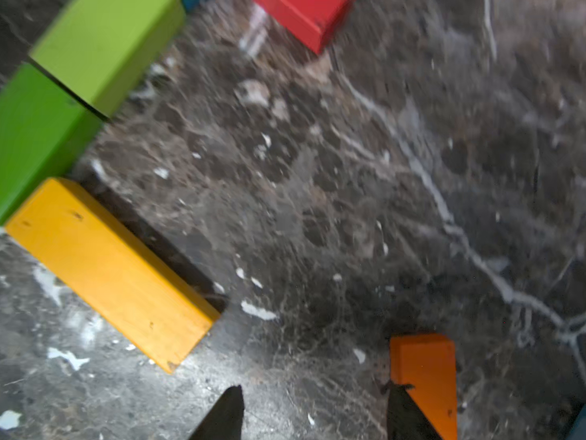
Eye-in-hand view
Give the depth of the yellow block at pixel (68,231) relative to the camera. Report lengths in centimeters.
~11.5 cm.
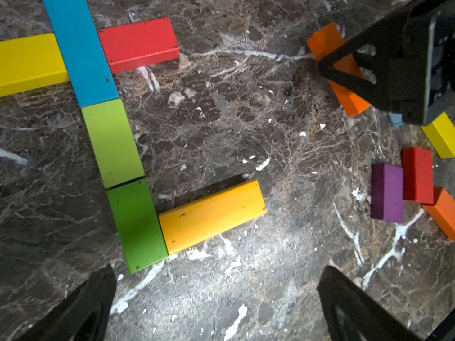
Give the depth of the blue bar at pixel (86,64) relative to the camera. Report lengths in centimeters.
~16.0 cm.
